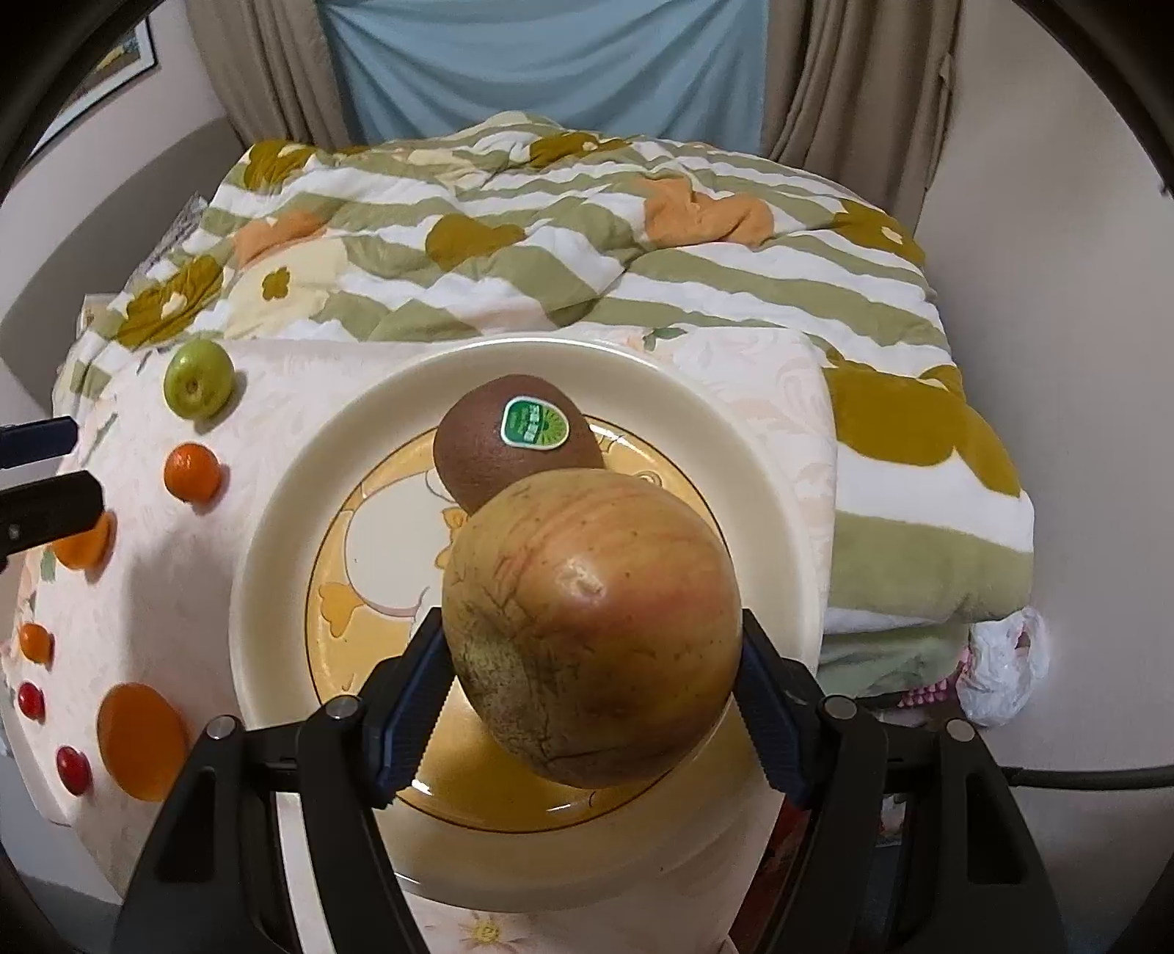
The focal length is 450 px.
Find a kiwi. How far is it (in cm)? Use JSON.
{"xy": [475, 459], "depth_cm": 13.8}
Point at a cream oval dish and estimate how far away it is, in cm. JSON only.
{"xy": [340, 571], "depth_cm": 16.1}
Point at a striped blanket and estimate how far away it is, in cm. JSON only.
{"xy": [511, 223], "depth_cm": 61.3}
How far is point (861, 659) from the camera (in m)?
0.374
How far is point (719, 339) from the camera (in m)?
0.208
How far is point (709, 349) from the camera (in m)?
0.207
